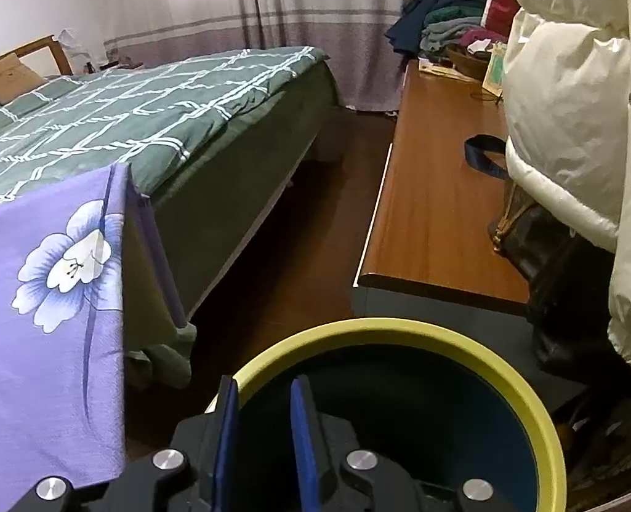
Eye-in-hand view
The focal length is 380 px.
1. How far off is the point at column 60, row 374 from whoever took this picture?
About 17.7 centimeters.
2. Find the depth of the bin near column 472, row 426.
About 25.1 centimeters from the camera.
